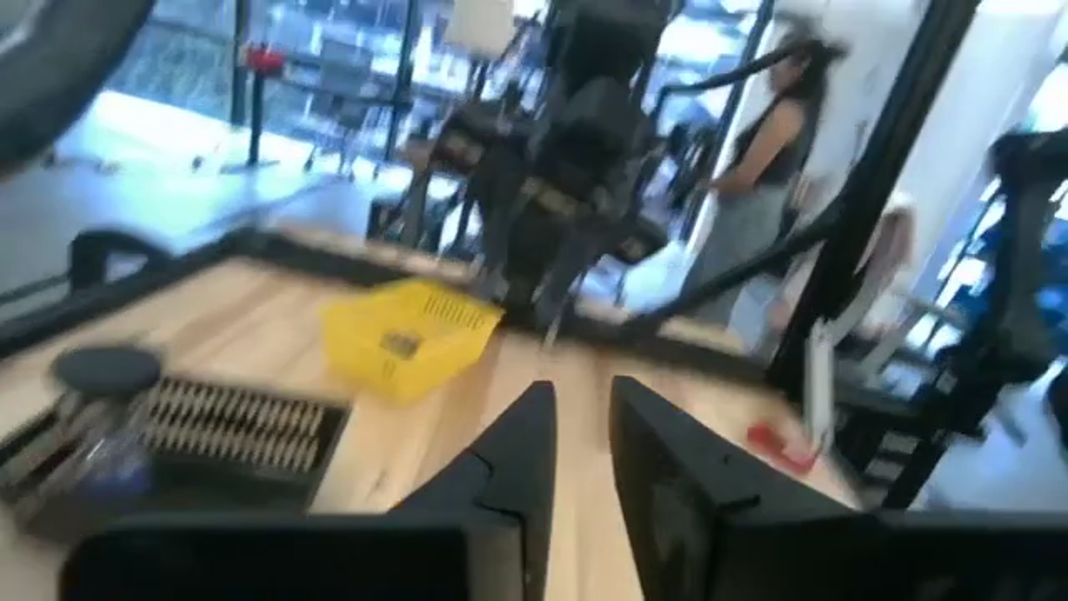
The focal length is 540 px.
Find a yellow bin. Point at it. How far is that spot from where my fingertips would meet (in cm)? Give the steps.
Where the fingertips would meet: pixel (587, 400), depth ≈ 11.0 cm
Yellow bin: pixel (413, 318), depth ≈ 59.7 cm
Forward = object depth - fingertip depth = 59.7 - 11.0 = 48.7 cm
Right of the fingertips ≈ -14.7 cm
Down from the fingertips ≈ -0.6 cm
Total distance = sqrt(forward^2 + right^2 + down^2) = sqrt(48.7^2 + (-14.7)^2 + (-0.6)^2) = 50.9 cm
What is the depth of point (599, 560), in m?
0.367
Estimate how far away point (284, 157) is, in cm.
470.8
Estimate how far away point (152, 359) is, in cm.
28.2
